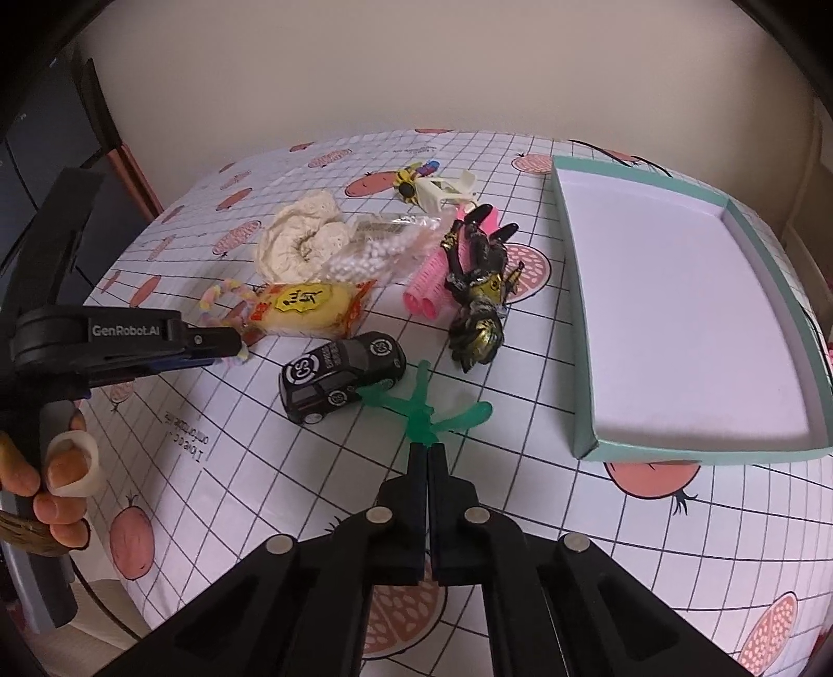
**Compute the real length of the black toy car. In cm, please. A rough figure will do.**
7

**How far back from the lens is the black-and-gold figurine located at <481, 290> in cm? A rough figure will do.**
17

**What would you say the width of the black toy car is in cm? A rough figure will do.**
3

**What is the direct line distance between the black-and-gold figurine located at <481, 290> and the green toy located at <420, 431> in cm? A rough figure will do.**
8

